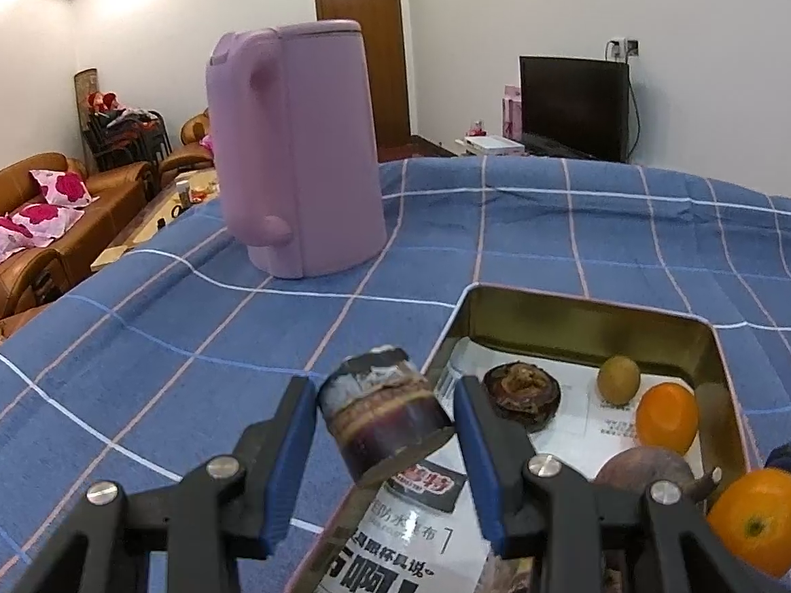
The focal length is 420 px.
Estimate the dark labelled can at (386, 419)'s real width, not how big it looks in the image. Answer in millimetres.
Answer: About 30 mm across.
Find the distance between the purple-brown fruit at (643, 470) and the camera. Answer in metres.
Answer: Depth: 0.118 m.
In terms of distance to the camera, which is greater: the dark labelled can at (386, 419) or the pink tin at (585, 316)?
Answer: The farther one is the pink tin.
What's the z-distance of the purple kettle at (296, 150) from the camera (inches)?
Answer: It's about 12.2 in away.
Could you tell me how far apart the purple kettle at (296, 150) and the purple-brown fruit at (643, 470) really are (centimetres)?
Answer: Looks like 30.5 cm.
